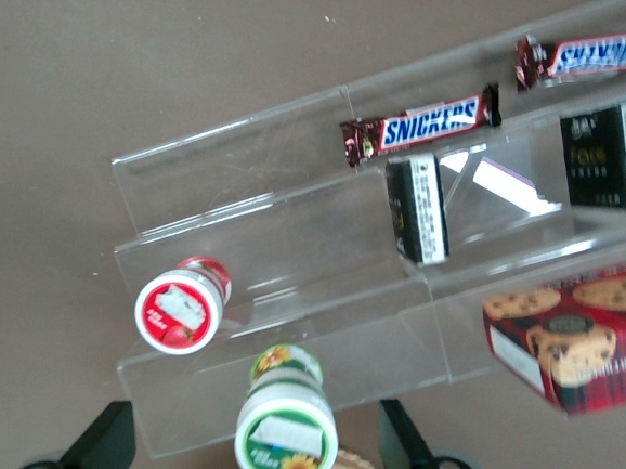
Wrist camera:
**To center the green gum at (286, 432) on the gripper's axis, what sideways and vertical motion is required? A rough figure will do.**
Right 1 centimetre, down 4 centimetres

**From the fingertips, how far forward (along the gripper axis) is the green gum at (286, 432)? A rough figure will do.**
6 centimetres

